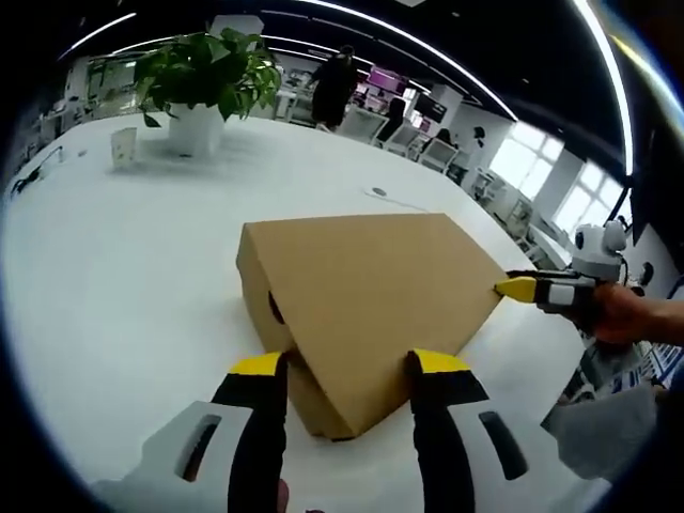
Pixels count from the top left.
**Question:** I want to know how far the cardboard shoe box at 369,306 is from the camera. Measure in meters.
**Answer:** About 0.134 m from the camera.

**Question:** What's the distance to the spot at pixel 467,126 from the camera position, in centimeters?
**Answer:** Looks like 523.8 cm.

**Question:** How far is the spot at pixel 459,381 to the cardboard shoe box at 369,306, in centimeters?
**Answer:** I'd say 7.0 cm.

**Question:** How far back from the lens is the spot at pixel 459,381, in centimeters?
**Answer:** Depth: 7.8 cm.

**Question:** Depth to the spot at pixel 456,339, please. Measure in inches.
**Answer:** Depth: 5.5 in.

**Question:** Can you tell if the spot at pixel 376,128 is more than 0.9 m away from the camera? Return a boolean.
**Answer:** True

